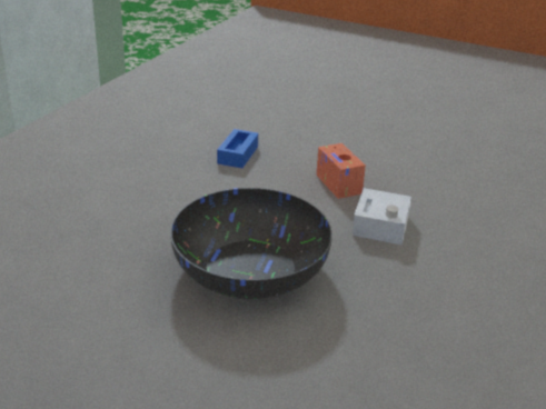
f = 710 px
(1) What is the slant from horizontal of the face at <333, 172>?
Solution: 89 degrees
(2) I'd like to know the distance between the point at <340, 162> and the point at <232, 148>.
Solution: 0.173 meters
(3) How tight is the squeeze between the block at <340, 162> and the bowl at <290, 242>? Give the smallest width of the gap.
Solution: 0.099 meters
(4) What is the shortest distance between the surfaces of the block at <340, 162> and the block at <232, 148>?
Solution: 0.099 meters
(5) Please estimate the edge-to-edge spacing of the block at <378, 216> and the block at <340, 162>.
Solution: 0.029 meters
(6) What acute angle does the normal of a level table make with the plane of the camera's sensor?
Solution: 32 degrees
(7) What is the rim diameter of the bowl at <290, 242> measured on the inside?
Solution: 0.169 meters
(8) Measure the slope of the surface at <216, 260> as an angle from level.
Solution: 0 degrees
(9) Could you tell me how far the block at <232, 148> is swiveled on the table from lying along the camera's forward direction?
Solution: 16 degrees
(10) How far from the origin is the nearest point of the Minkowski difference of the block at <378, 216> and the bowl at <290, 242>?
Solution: 0.053 meters
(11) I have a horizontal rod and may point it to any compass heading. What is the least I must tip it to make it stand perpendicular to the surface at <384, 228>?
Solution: 0 degrees
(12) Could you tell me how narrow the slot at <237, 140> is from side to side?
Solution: 0.019 meters
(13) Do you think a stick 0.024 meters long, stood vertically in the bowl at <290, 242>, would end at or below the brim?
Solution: yes
